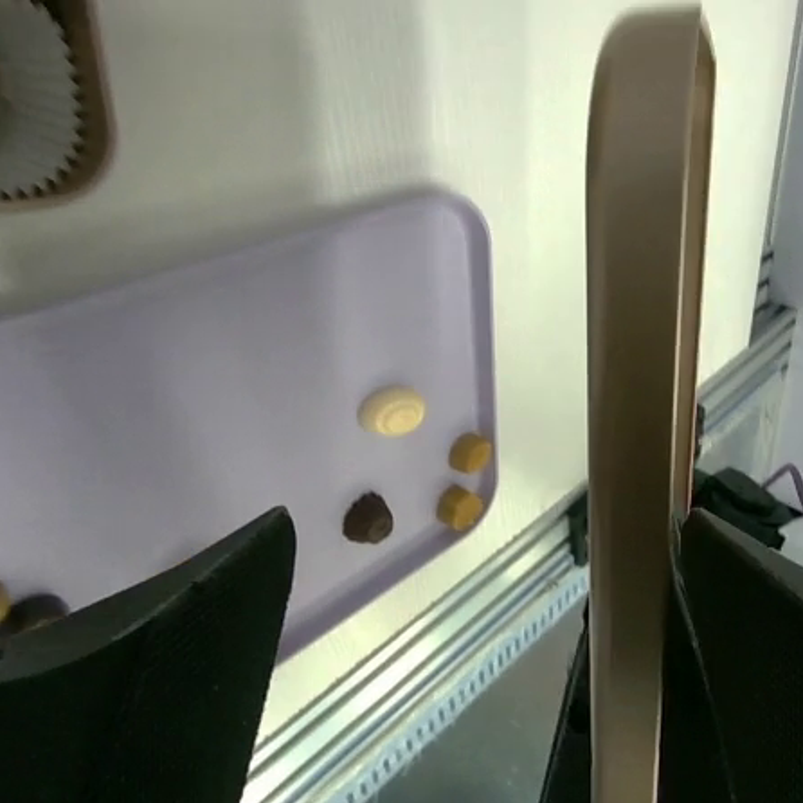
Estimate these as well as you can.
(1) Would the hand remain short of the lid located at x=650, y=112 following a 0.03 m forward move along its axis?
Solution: nope
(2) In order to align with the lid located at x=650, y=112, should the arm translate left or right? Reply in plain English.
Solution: The side of the gripper that the lid located at x=650, y=112 is on is the right.
